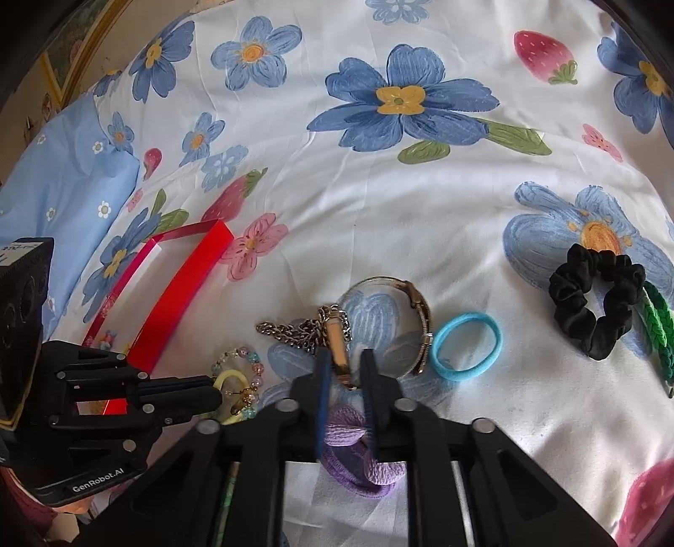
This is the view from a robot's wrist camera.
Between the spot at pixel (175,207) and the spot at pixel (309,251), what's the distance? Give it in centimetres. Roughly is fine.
38 cm

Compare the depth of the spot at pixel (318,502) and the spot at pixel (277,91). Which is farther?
The spot at pixel (277,91)

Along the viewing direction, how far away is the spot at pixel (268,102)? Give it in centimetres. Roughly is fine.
38 cm

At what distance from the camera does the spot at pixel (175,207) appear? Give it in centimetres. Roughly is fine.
40 cm

